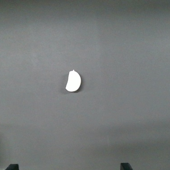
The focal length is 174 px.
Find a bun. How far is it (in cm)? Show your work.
Position in the image: (73, 81)
Endpoints: (71, 92), (76, 71)
Apparent size = sqrt((76 - 71)**2 + (92 - 71)**2) = 22 px
True size ~ 6.5 cm
Distance from the camera = focal length * true size / apparent size = 174 * 6.5 / 22 = 51.4 cm
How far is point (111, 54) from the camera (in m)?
0.55
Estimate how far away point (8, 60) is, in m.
0.56
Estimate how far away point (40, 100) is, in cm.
57.7
